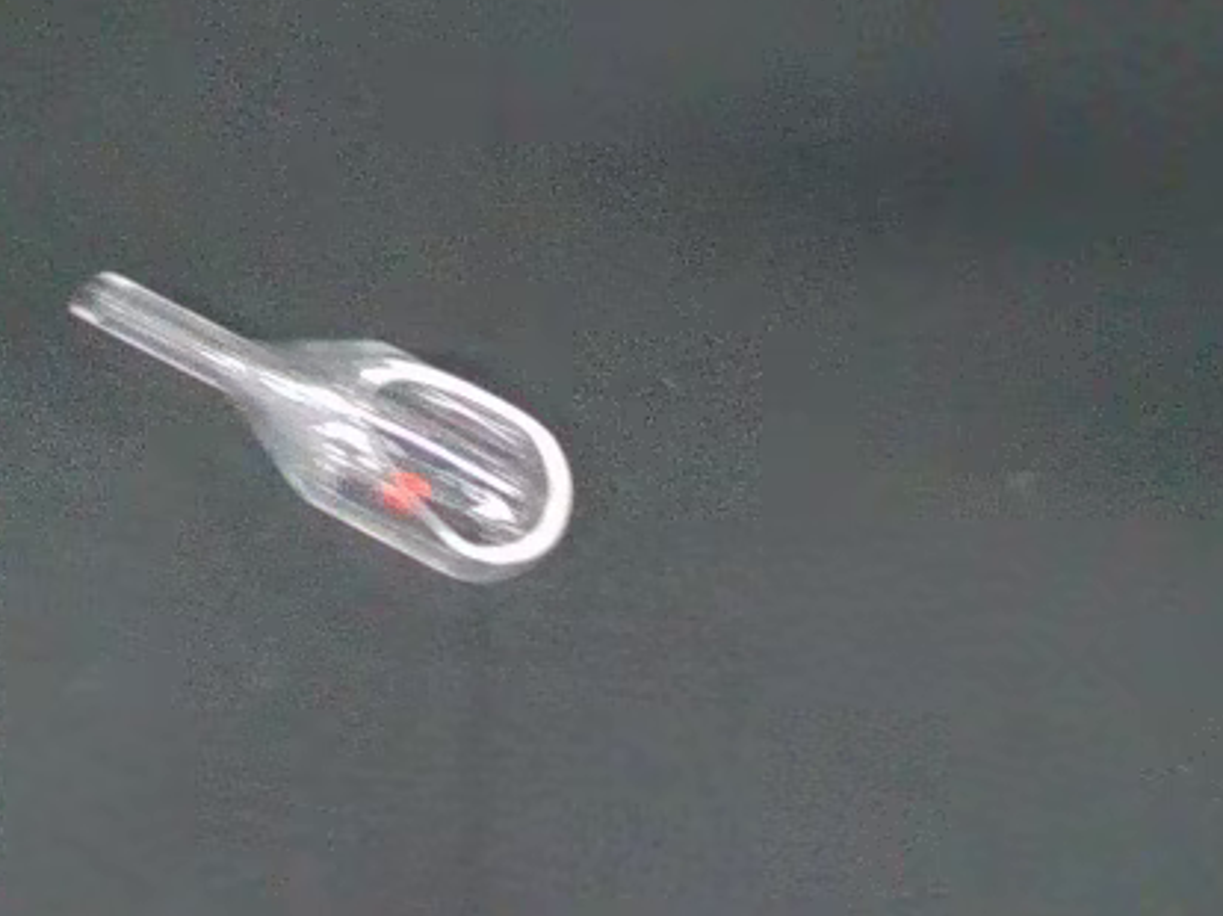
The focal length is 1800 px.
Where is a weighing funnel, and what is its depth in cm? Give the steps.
Position in the image: (382, 444)
Edge pixels: (87, 281), (564, 536)
Apparent span = √((564 − 87)² + (536 − 281)²) = 541 px
Physical span ≈ 11.5 cm
Depth = focal length × physical span / apparent span = 1800 × 11.5 / 541 = 38.3 cm
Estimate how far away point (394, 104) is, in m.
0.418
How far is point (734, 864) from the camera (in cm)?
34.6
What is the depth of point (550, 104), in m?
0.425
